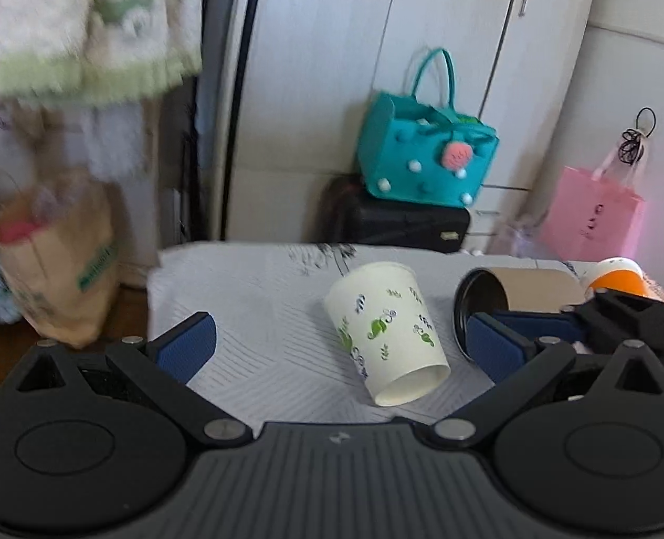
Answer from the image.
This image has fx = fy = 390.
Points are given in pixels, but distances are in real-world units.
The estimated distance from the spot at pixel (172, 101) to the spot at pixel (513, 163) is 1043mm.
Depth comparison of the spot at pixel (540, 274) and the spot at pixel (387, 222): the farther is the spot at pixel (387, 222).
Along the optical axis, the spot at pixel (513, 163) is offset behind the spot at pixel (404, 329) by 881mm.
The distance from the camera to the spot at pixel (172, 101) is 951mm.
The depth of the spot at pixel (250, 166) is 891mm.
